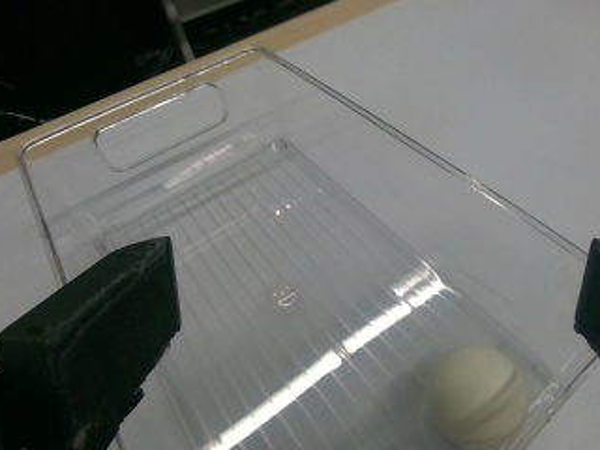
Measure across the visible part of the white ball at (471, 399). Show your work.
Real span ≈ 3.8 cm
Edge pixels: (434, 419), (521, 375)
Apparent span = √((521 − 434)² + (419 − 375)²) = 97 px
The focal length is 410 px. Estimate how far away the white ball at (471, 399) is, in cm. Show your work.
Distance = focal length × real span ÷ apparent span = 410 × 3.8 ÷ 97 = 16.1 cm
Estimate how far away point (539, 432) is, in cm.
17.7
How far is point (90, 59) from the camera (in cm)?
125.0
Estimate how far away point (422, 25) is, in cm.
42.5
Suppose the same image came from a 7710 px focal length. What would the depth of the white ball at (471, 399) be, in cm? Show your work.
Distance = focal length × real span ÷ apparent span = 7710 × 3.8 ÷ 97 = 302.0 cm
